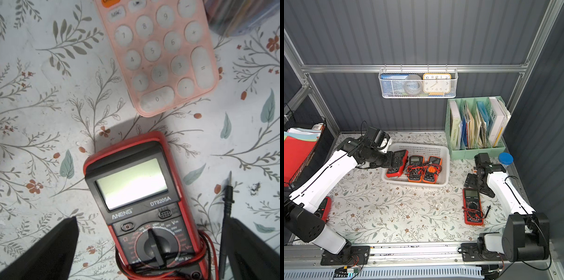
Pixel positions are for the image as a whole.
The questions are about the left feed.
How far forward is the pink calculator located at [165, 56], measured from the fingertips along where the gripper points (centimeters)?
10.5 centimeters
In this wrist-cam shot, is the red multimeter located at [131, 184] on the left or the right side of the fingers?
Left
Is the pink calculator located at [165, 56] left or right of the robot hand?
Right
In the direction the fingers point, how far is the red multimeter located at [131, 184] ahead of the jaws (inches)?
2.0 inches
